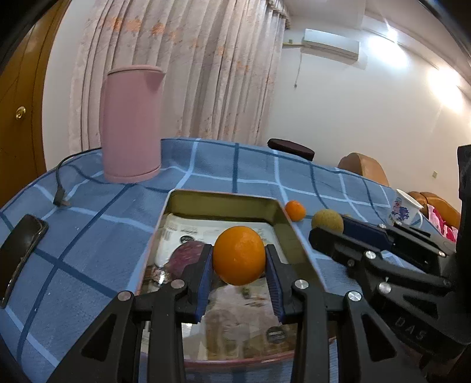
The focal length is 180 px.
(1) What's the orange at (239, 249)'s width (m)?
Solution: about 0.03 m
